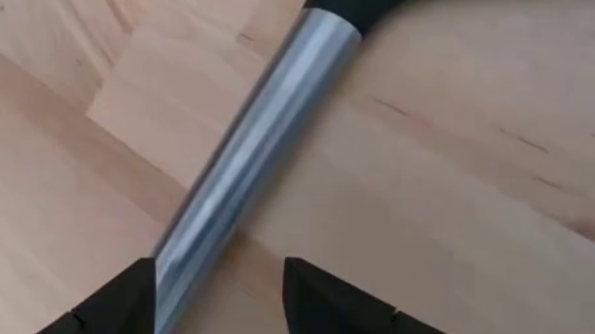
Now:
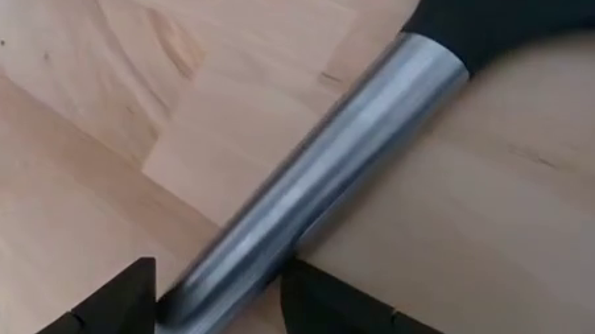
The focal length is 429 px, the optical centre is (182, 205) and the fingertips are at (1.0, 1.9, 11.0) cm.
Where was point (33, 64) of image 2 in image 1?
out of view
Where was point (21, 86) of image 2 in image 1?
out of view
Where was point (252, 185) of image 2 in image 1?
[207, 149]
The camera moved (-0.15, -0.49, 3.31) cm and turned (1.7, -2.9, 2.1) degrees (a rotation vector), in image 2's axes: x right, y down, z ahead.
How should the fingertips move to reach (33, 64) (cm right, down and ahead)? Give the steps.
Match in image 1: out of view, so can't triangulate
Depth ≈ 13.5 cm
Right of the camera = (x - centre x) * depth / focal length = (33 - 182) * 13.5 / 429 = -4.7 cm
Down from the camera = (y - centre y) * depth / focal length = (64 - 205) * 13.5 / 429 = -4.4 cm
Offset = (right, down, depth) - fingertips = (-4.7, -4.4, 13.5) - (1.0, 1.9, 11.0) = (-5.7, -6.3, 2.5) cm
Is that point where the fingertips would close? no
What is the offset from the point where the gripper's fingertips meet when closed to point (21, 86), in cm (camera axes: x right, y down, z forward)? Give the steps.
Match in image 1: out of view, so can't triangulate
Depth ≈ 13.6 cm
Right of the camera = (x - centre x) * depth / focal length = (21 - 182) * 13.6 / 429 = -5.1 cm
Down from the camera = (y - centre y) * depth / focal length = (86 - 205) * 13.6 / 429 = -3.8 cm
Offset = (right, down, depth) - fingertips = (-5.1, -3.8, 13.6) - (1.0, 1.9, 11.0) = (-6.1, -5.7, 2.6) cm
Is that point where the fingertips would close? no
